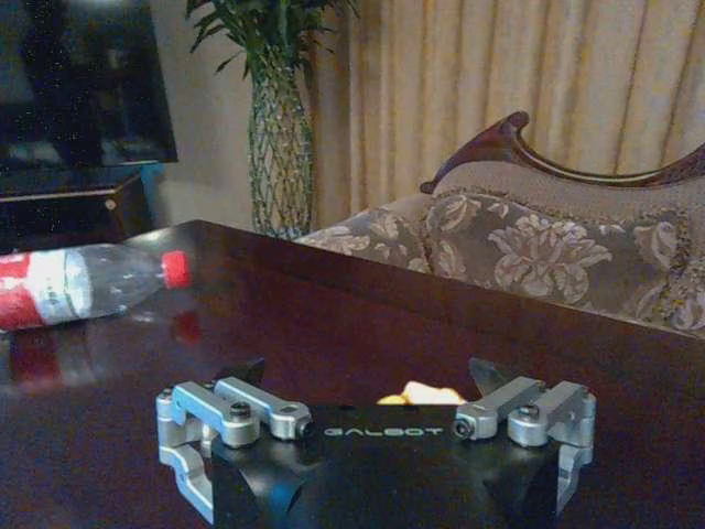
Camera-to-surface at x=278, y=214 range? Roughly is fine. Say it as you would aloud.

Two hundred sixteen centimetres

ok so the surface at x=139, y=303 and the surface at x=615, y=280, which one is further away from the camera in this shot

The surface at x=615, y=280

What depth does the camera see the surface at x=360, y=223 at? Roughly is fine. Say it as you would aloud.

One hundred thirty-four centimetres

